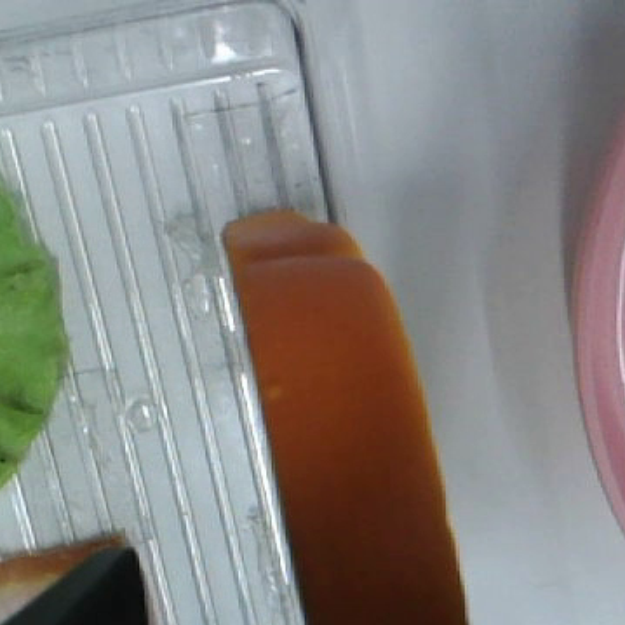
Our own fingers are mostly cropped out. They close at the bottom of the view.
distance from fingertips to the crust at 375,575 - 29 mm
